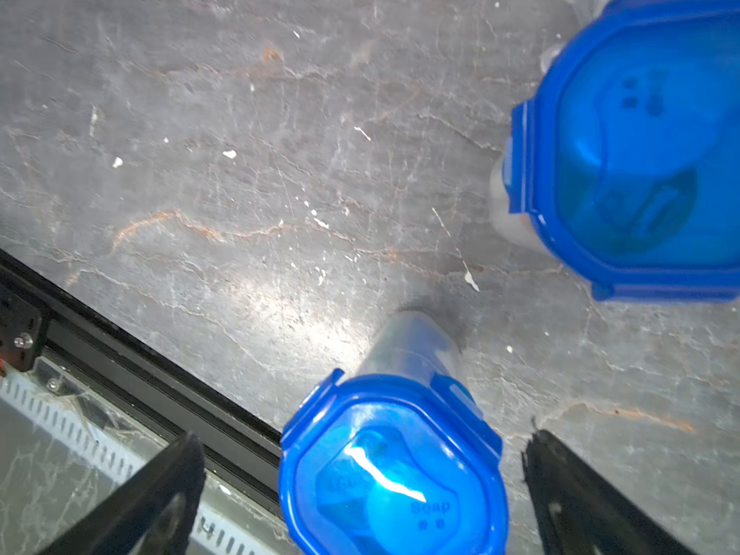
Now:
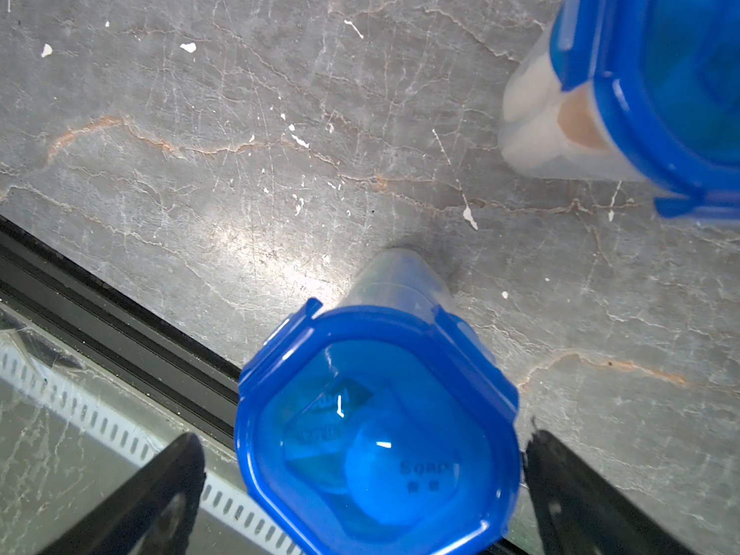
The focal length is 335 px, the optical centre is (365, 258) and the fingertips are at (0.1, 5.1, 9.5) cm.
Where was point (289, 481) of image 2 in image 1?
[323, 524]
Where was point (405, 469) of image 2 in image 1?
[415, 510]
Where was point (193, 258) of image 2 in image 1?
[230, 326]
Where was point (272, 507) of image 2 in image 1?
[309, 548]
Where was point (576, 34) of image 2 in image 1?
[512, 178]
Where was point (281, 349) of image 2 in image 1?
[313, 412]
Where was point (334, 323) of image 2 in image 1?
[354, 389]
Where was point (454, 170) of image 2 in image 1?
[453, 241]
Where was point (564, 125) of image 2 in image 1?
[523, 226]
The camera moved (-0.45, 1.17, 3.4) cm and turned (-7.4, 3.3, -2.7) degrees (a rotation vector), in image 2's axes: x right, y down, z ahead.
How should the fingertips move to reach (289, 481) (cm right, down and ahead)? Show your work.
In image 1: (323, 524)
Lens distortion: small, but non-square pixels can throw off triangulation
Depth by eye ≈ 9.4 cm
Right of the camera ≈ -2.1 cm
Down from the camera ≈ 5.9 cm
From the fingertips = (right, down, depth) - fingertips = (-2.1, 5.9, 9.4) - (0.1, 5.1, 9.5) = (-2.2, 0.8, -0.1) cm
Would closing now pinch that exact spot? maybe
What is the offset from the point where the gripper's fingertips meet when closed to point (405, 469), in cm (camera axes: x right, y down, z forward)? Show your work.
In image 1: (415, 510)
Lens distortion: small
Without the rotation = (415, 510) rotated by (7.4, -3.3, 2.7) degrees = (382, 448)
Disparity in x = 382 - 405 = -23 px
Pixels from centre = 382 - 365 = 17 px
Depth = (focal length × move right - pixels from centre × move ahead) / disparity = (335 × (-0.45) - 17 × 3.4) / (-23) = (-150.75 - 57.8) / (-23) = -208.55 / (-23) = 9.1 cm
Right of the camera ≈ 1.1 cm
Down from the camera ≈ 5.4 cm
From the fingertips = (right, down, depth) - fingertips = (1.1, 5.4, 9.1) - (0.1, 5.1, 9.5) = (1.0, 0.3, -0.4) cm
Would closing now pinch that exact spot? yes
